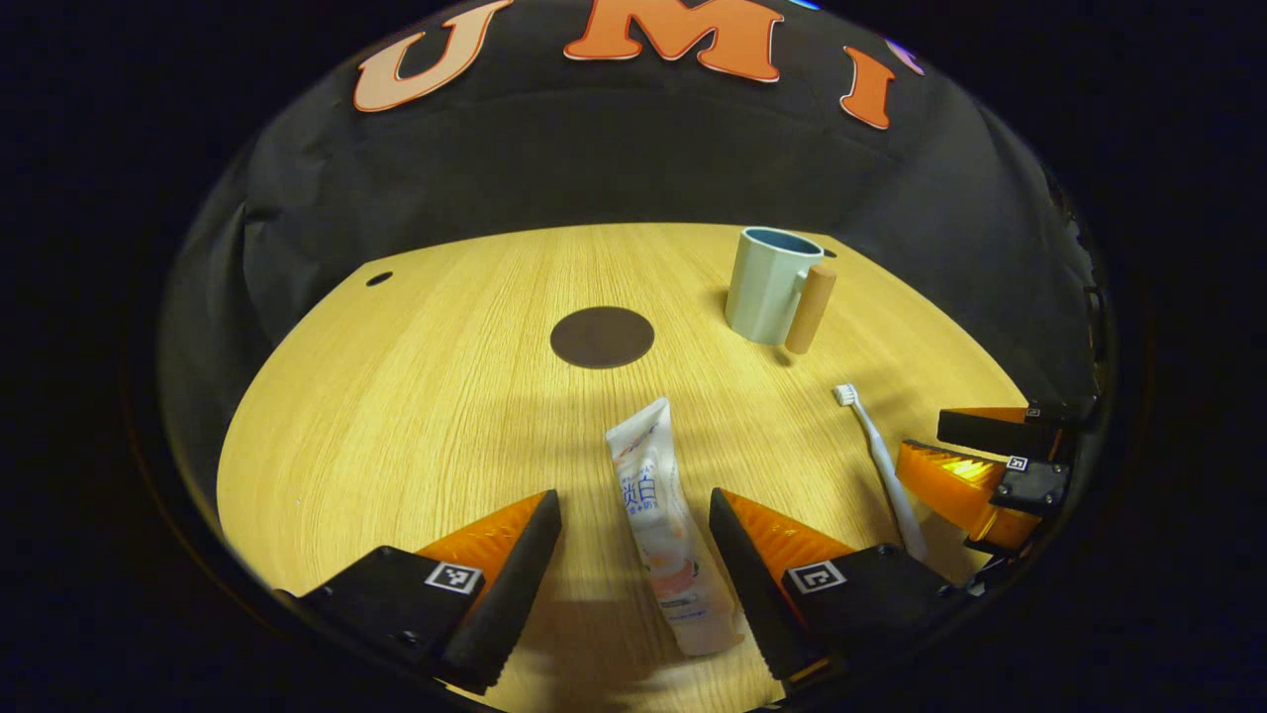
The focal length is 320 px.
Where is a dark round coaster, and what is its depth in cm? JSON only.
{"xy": [602, 337], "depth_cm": 27.4}
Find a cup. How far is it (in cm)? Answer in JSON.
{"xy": [772, 285], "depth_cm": 23.5}
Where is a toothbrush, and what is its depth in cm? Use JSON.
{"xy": [881, 465], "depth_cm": 16.6}
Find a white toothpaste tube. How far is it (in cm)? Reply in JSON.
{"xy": [668, 531], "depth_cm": 13.2}
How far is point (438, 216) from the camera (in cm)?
42.9
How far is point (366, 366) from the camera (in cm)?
23.4
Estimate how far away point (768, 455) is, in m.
0.187
